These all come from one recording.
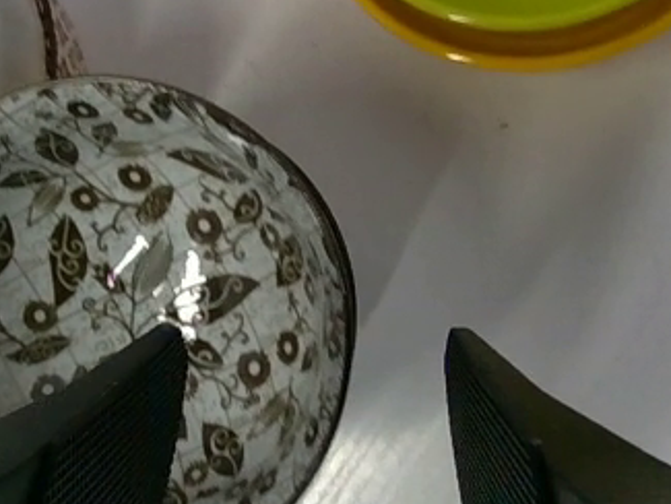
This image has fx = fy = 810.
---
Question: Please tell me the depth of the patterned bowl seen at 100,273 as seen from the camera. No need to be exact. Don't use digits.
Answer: nine inches

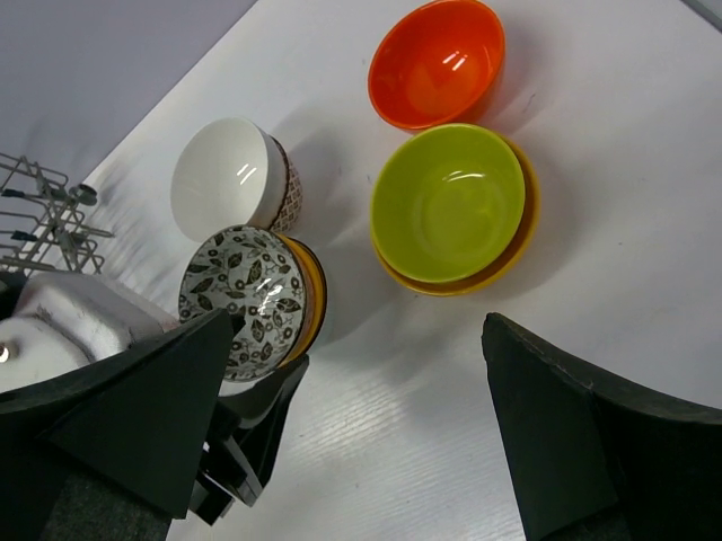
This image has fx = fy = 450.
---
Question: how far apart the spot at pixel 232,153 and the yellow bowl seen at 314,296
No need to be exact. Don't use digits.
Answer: seven inches

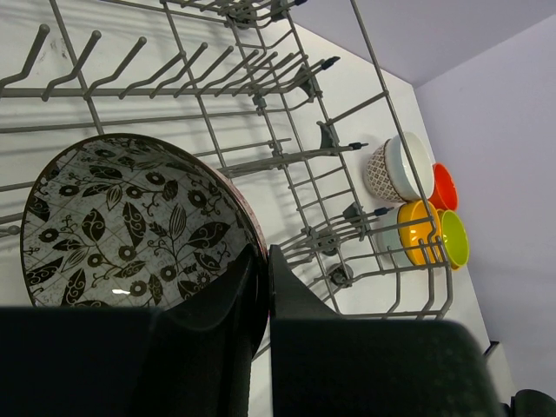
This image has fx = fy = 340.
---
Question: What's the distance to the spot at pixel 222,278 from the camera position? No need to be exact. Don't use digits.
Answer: four inches

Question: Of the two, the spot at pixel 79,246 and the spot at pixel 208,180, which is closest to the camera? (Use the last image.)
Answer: the spot at pixel 208,180

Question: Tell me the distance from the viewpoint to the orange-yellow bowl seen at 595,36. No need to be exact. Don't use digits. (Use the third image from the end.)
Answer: eight inches

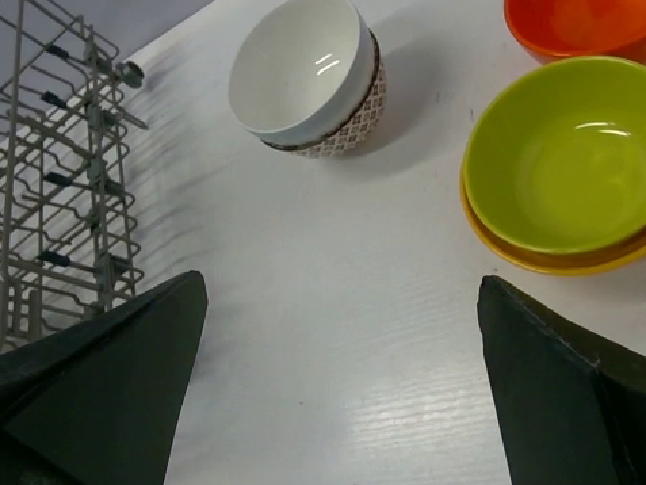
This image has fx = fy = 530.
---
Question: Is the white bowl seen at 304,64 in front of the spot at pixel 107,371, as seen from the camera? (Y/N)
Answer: N

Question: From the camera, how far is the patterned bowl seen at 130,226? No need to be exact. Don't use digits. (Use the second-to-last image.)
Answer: seven inches

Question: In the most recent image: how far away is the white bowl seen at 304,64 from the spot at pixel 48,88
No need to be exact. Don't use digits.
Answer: nineteen inches

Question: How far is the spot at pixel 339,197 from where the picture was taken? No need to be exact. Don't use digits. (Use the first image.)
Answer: eleven inches

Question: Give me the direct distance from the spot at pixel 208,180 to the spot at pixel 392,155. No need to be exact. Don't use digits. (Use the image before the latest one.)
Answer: eighteen inches

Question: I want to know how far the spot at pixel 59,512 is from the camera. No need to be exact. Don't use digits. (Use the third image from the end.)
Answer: three inches

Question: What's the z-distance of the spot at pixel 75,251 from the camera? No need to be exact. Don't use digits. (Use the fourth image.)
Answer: twenty-four inches

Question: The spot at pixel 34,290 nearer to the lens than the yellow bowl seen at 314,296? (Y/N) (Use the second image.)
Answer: Y

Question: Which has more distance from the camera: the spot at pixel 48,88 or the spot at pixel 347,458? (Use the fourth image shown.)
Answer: the spot at pixel 48,88

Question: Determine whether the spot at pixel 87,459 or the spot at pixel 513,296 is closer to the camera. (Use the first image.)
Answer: the spot at pixel 87,459

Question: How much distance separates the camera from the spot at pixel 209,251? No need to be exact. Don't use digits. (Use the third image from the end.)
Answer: fourteen inches

